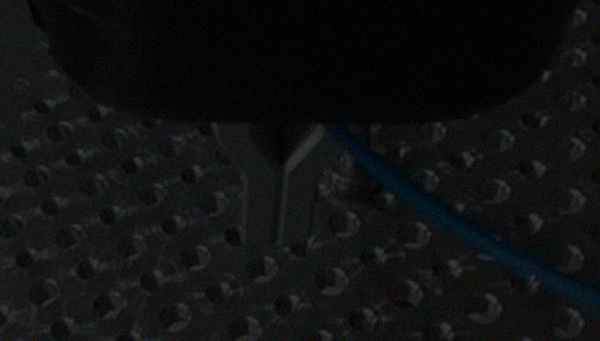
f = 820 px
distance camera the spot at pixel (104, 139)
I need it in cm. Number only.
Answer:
26.8
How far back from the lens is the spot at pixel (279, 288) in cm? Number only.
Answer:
23.0
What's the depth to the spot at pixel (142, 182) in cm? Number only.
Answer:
25.5
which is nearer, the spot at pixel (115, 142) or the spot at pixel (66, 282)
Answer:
spot at pixel (66, 282)
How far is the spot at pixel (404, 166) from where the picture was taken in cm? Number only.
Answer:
25.6
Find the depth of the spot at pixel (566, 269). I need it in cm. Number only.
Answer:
23.1
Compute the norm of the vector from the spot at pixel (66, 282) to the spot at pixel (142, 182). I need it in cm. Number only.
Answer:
4.1
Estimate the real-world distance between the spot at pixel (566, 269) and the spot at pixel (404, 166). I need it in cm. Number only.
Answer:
5.5
